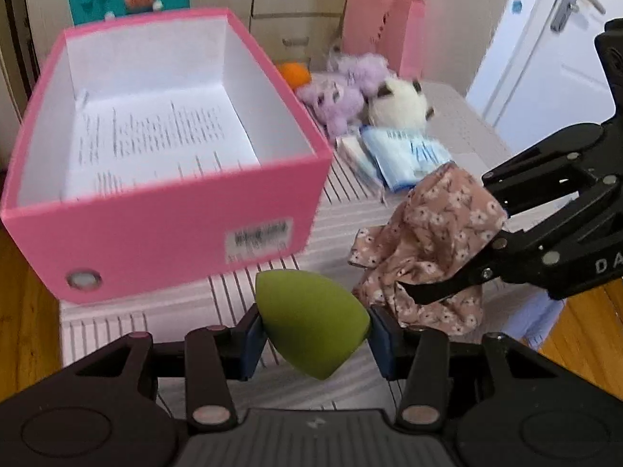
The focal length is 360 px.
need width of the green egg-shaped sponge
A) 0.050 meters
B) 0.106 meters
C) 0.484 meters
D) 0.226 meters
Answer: A
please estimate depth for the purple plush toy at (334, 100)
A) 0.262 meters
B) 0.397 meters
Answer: B
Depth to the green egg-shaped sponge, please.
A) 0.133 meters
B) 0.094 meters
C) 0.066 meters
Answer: A
